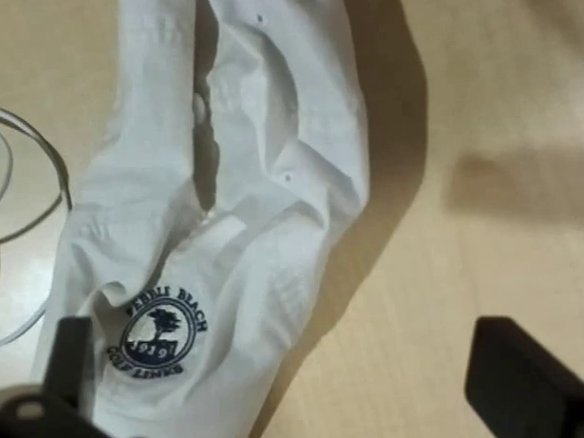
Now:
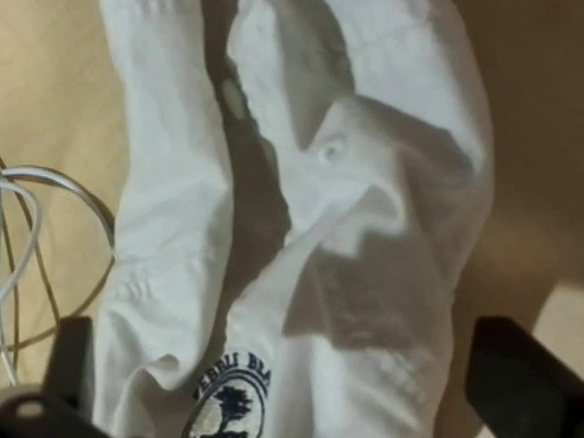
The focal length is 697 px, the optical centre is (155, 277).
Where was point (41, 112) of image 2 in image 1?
[8, 62]
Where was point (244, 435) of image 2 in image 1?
[175, 343]
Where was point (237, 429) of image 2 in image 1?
[169, 339]
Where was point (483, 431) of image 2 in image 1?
[312, 353]
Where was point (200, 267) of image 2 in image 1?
[160, 225]
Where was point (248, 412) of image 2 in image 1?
[177, 328]
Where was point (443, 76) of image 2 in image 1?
[355, 147]
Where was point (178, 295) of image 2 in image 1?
[136, 242]
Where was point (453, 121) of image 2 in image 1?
[354, 172]
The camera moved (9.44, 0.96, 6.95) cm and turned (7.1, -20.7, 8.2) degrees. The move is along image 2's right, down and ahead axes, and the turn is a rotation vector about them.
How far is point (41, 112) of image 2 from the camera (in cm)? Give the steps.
In image 1: (8, 62)
Lens distortion: small
Corrected for the turn = (8, 62) rotated by (-7.1, 20.7, -8.2) degrees = (241, 161)
Disparity in x = 241 - 41 = 200 px
Pixels from centre = 241 - 155 = 86 px
Depth = (focal length * move right - pixels from centre * move ahead) / disparity = (697 * 9.44 - 86 * 6.95) / 200 = (6579.68 - 597.7) / 200 = 5981.98 / 200 = 29.9 cm
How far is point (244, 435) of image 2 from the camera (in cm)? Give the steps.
In image 1: (175, 343)
Lens distortion: small
Corrected for the turn = (175, 343) rotated by (-7.1, 20.7, -8.2) degrees = (462, 418)
Disparity in x = 462 - 244 = 218 px
Pixels from centre = 462 - 155 = 307 px
Depth = (focal length * move right - pixels from centre * move ahead) / disparity = (697 * 9.44 - 307 * 6.95) / 218 = (6579.68 - 2133.65) / 218 = 4446.03 / 218 = 20.4 cm
